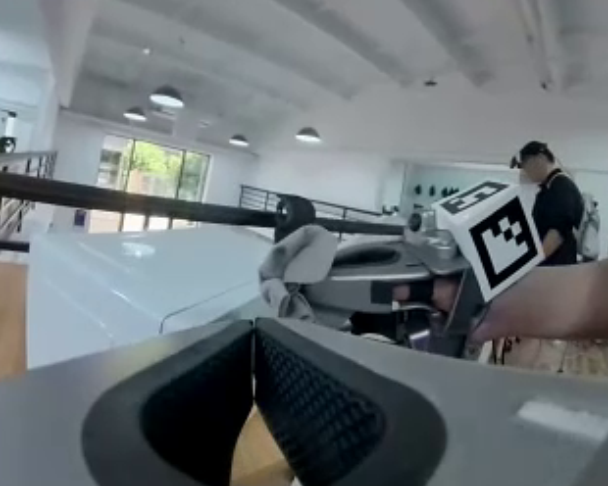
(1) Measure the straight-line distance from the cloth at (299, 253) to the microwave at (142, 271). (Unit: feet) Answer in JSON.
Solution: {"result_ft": 0.7}
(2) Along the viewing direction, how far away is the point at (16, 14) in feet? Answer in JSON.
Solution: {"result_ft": 8.0}
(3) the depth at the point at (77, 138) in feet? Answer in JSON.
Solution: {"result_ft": 15.1}
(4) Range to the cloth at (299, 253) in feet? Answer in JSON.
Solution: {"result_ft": 0.8}
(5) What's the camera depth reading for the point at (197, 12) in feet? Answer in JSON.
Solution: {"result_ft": 11.3}
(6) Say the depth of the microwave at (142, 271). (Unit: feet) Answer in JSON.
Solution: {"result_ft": 1.1}
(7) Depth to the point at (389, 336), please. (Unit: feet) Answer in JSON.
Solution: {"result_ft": 0.9}
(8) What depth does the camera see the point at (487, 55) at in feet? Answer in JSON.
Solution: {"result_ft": 12.5}
